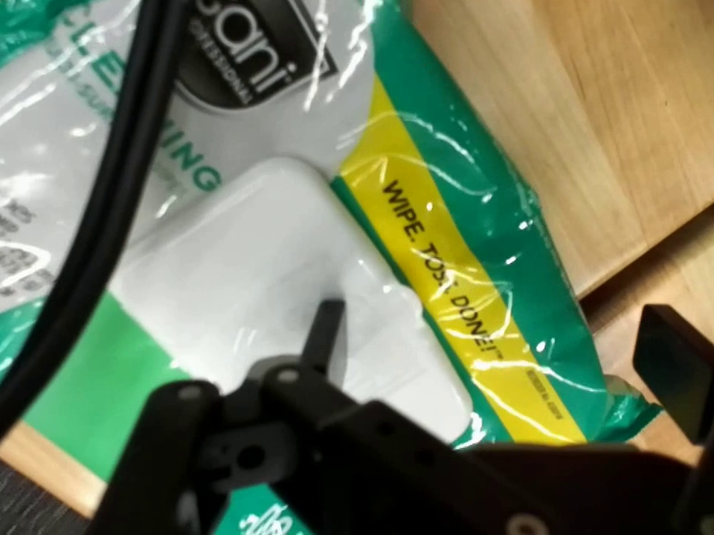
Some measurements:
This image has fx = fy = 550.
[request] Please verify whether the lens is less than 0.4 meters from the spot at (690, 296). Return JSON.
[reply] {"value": true}
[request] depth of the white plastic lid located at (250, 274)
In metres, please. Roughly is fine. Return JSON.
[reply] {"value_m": 0.14}
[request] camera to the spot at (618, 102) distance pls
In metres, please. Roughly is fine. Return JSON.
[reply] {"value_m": 0.19}
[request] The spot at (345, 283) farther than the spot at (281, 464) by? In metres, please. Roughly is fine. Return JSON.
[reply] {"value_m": 0.03}
